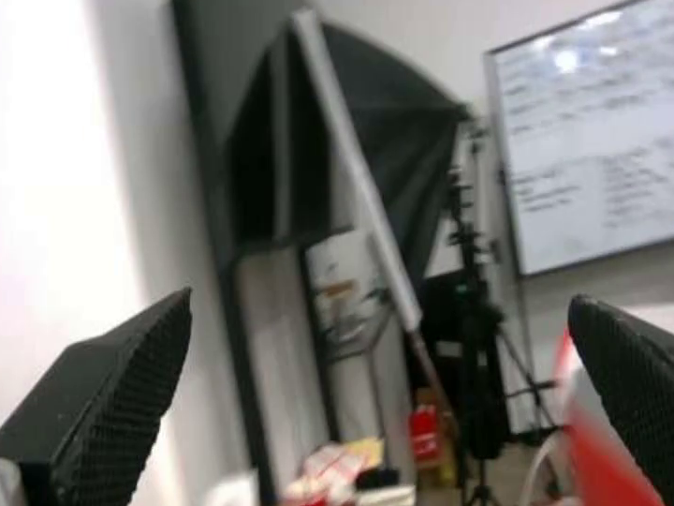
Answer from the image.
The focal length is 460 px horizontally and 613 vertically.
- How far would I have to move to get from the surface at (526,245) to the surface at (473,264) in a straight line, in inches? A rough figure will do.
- 23in
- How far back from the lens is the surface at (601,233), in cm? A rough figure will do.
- 225cm
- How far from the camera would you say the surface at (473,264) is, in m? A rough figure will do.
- 1.92m
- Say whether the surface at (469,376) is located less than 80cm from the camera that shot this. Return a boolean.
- false
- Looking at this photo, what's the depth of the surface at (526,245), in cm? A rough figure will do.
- 233cm
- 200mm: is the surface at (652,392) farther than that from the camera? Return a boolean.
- false
